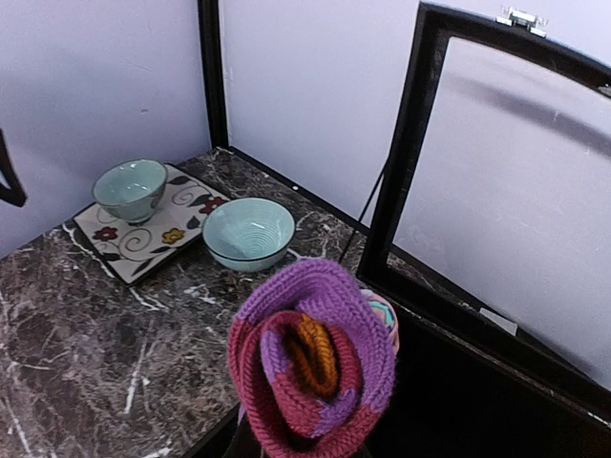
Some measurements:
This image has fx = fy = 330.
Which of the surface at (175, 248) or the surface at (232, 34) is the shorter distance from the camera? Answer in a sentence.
Depth-wise, of the surface at (175, 248) and the surface at (232, 34), the nearer is the surface at (175, 248).
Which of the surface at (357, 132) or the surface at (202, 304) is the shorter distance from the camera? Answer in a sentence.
Depth-wise, of the surface at (357, 132) and the surface at (202, 304), the nearer is the surface at (202, 304).
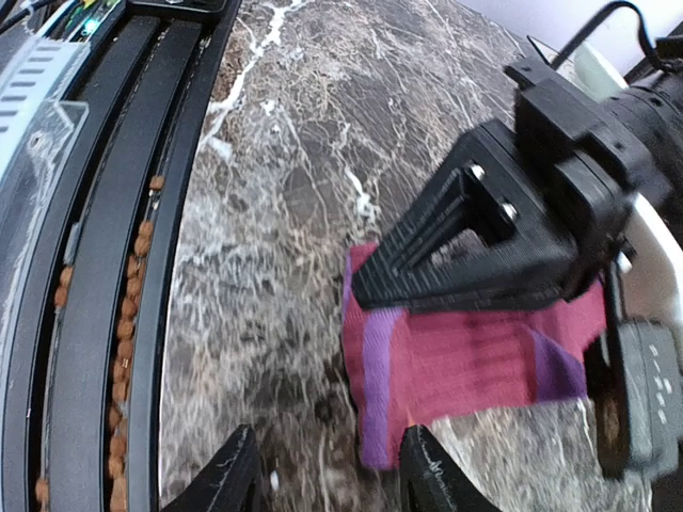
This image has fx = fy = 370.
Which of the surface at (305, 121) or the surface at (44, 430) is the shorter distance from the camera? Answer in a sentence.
Depth-wise, of the surface at (305, 121) and the surface at (44, 430), the nearer is the surface at (44, 430).
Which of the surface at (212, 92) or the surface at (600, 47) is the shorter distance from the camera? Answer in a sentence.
Depth-wise, of the surface at (212, 92) and the surface at (600, 47), the nearer is the surface at (212, 92).
